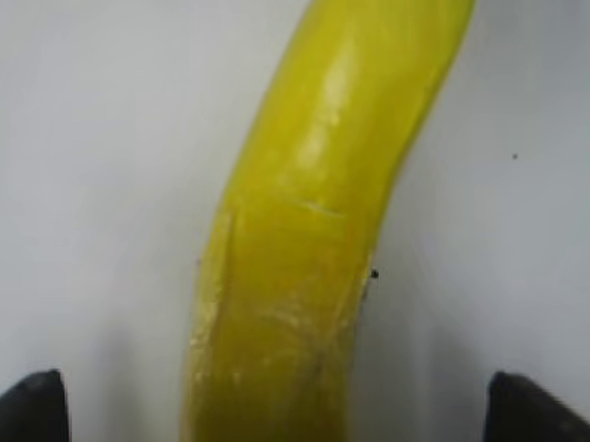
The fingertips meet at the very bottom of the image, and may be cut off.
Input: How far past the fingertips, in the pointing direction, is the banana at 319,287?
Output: 2.7 centimetres.
